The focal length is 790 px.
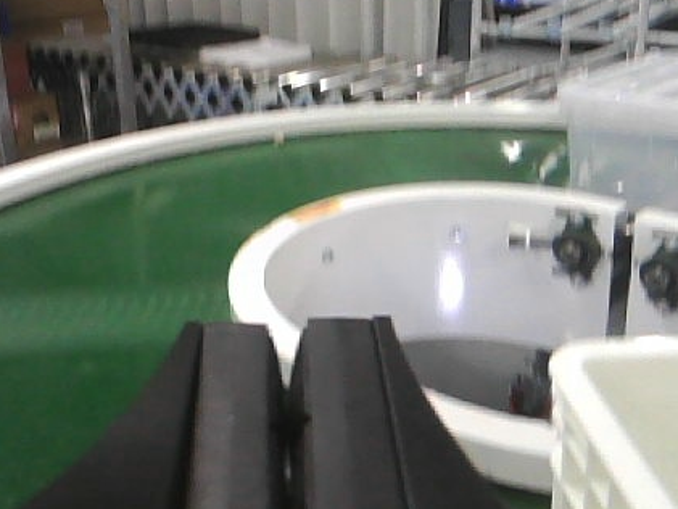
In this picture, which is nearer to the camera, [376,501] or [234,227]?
[376,501]

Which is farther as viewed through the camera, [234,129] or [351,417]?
[234,129]

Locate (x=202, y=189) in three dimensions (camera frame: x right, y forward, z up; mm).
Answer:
(-238, 1371, 113)

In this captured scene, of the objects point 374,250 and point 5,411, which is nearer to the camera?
point 5,411

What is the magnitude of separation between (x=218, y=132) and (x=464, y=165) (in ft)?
1.70

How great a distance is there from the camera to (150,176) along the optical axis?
144.8 centimetres

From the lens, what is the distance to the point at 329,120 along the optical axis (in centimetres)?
174.9

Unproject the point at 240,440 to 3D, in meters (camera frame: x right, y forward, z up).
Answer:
(-0.012, 0.098, -0.022)

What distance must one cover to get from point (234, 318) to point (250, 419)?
2.501 feet

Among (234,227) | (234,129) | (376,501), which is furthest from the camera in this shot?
(234,129)

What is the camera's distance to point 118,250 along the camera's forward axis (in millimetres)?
1110

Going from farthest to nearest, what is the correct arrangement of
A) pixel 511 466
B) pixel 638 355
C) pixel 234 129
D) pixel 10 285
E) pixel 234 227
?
1. pixel 234 129
2. pixel 234 227
3. pixel 10 285
4. pixel 511 466
5. pixel 638 355

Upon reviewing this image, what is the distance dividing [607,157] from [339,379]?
3.588ft

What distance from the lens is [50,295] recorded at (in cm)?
97.8

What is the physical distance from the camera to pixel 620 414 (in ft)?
1.27

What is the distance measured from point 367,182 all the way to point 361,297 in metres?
0.33

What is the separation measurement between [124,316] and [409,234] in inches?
17.27

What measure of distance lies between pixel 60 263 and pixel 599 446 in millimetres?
883

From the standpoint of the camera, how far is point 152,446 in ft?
0.31

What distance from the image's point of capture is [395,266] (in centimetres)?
114.6

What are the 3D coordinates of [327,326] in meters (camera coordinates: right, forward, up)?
(-0.002, 0.122, -0.011)

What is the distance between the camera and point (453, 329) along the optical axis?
1099 millimetres

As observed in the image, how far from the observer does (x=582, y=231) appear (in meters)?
1.10
